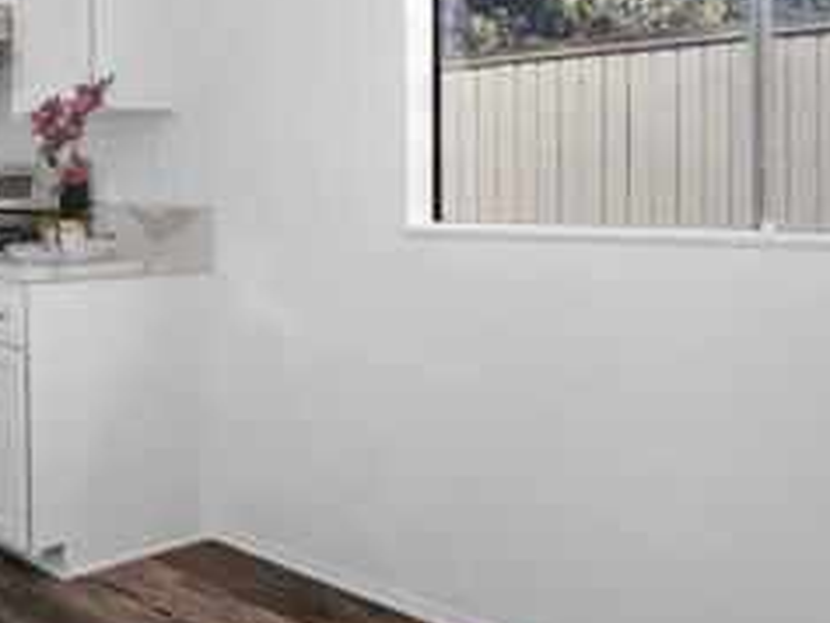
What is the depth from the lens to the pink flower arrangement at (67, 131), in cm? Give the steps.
Edge pixels: (88, 79), (62, 187)
True span across the line of sight ≈ 36.9 cm
Span in pixels = sqrt((88 - 62)^2 + (187 - 79)^2) = 111 px
Focal length ≈ 1040 px
Depth = focal length * true span / span in pixels = 1040 * 36.9 / 111 = 345.7 cm
